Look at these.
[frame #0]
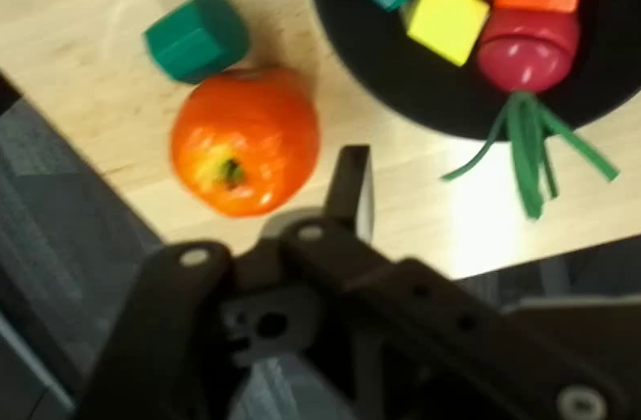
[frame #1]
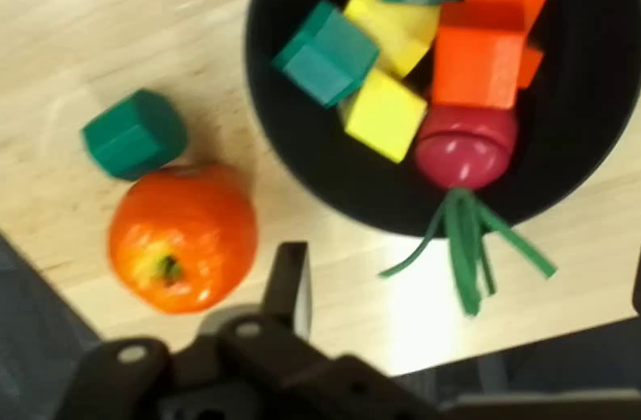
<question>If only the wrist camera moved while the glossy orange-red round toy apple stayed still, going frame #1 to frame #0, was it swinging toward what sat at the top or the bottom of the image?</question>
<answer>the bottom</answer>
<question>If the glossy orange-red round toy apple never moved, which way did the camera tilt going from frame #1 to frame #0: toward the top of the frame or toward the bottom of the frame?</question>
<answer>toward the bottom of the frame</answer>
